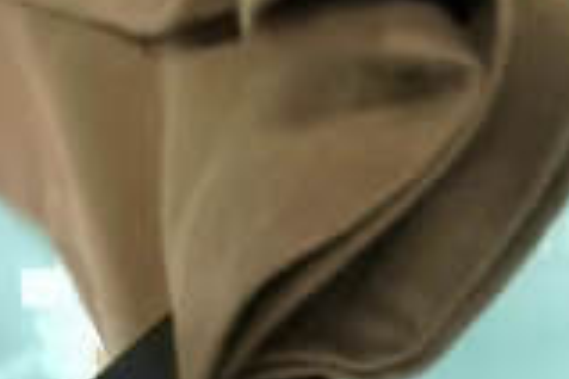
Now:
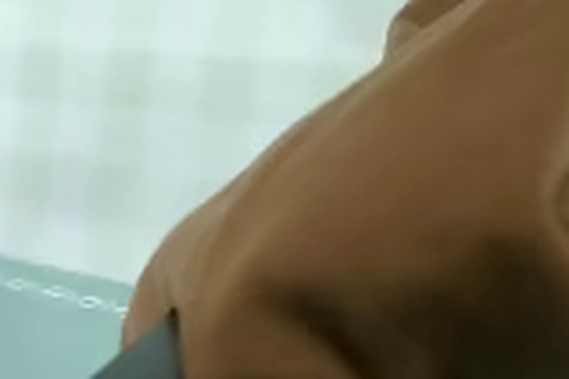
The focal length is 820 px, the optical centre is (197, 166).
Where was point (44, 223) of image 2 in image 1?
out of view
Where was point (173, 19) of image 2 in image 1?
out of view
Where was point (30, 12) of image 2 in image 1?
out of view
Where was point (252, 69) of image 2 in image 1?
out of view
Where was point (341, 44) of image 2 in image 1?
out of view
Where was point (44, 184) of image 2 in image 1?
out of view
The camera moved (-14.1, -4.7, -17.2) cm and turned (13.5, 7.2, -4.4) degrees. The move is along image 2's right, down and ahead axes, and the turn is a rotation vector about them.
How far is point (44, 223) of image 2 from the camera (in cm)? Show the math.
Same point in image 1: out of view, so can't triangulate
Estimated depth ≈ 61.5 cm
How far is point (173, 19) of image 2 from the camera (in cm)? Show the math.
Same point in image 1: out of view, so can't triangulate
Estimated depth ≈ 53.9 cm
